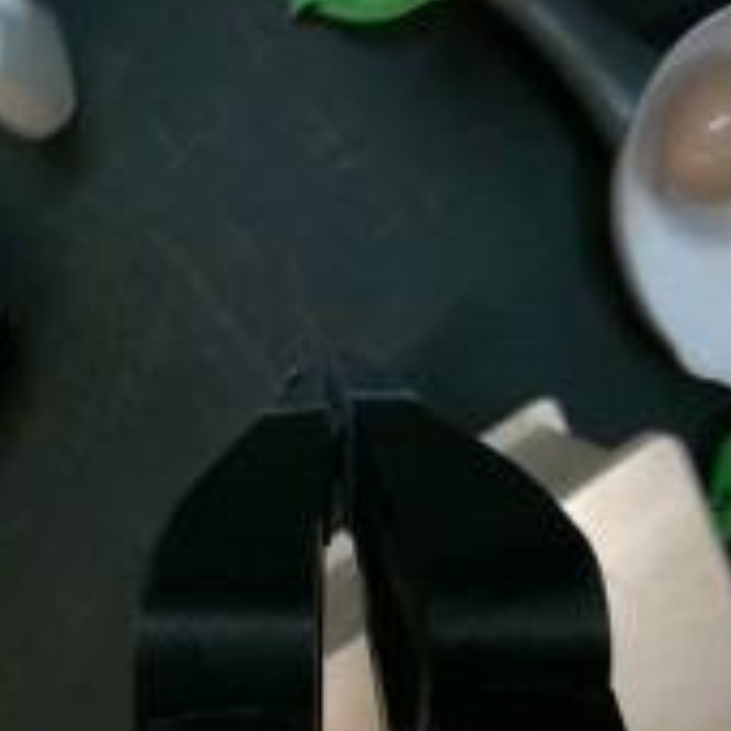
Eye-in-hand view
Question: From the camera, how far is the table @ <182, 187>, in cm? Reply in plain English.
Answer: 25.1 centimeters or so.

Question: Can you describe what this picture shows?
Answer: A black gripper points over a dark, scuffed surface, with a pale tan wooden-looking object, a white rounded item with a brownish middle, and bits of green around it.

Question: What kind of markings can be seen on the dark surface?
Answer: Faint light scratches and scuffs

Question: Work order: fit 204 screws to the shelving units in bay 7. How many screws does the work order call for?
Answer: 204 screws

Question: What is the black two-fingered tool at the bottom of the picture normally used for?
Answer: Gripping and picking things up

